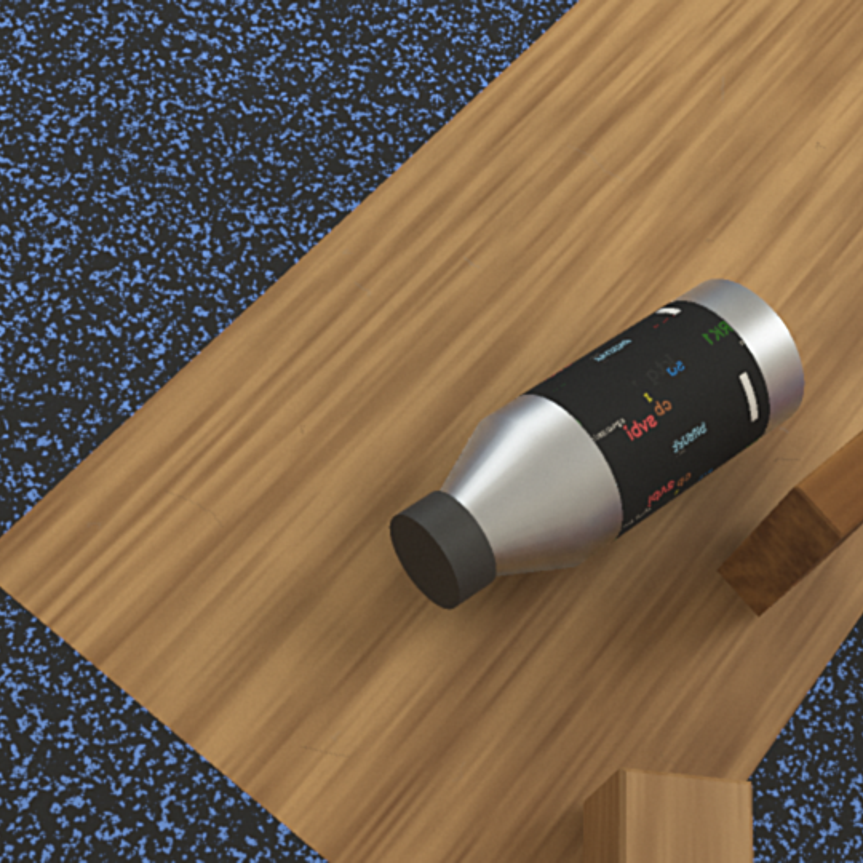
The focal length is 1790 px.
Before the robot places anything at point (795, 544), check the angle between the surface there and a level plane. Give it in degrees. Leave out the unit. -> 90
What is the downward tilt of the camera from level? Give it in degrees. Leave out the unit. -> 61
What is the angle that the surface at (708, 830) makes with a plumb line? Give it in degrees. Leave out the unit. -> 90
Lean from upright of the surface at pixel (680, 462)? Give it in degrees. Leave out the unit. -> 36
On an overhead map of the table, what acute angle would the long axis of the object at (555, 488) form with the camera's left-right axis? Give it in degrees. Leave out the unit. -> 38
